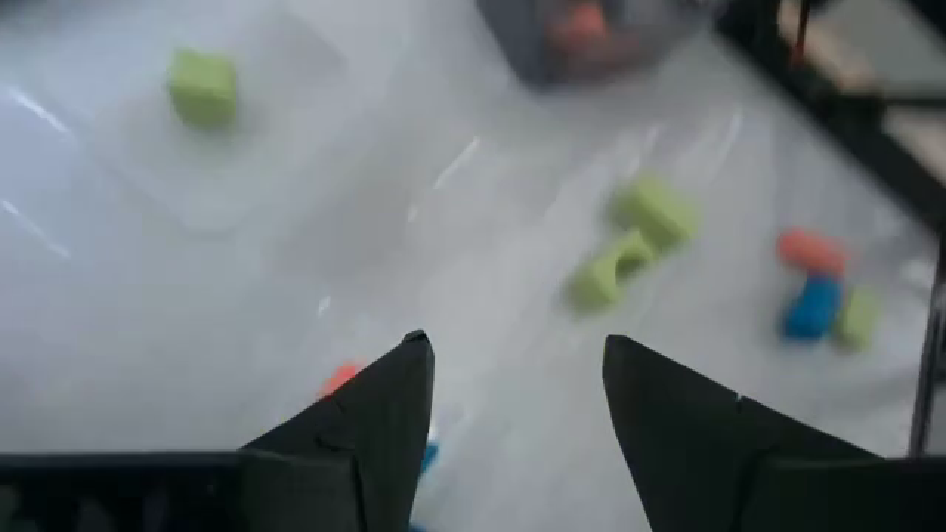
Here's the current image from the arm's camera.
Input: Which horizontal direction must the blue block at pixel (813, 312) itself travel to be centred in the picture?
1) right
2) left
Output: 2) left
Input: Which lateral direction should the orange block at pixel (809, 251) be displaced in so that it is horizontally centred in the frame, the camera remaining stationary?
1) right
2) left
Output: 2) left
